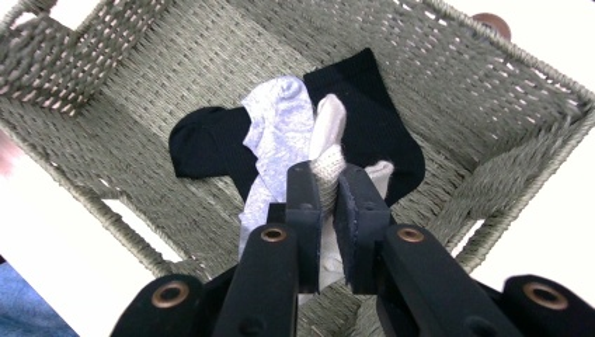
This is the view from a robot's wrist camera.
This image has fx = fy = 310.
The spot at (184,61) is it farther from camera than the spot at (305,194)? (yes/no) yes
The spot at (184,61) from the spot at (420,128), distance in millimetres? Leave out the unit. 261
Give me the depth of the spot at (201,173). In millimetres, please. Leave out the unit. 309
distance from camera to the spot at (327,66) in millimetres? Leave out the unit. 308
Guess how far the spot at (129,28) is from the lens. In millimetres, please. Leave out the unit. 325
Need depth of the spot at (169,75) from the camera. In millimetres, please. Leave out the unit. 338
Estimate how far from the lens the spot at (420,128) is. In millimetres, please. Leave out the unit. 299
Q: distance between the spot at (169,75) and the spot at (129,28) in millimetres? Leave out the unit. 61
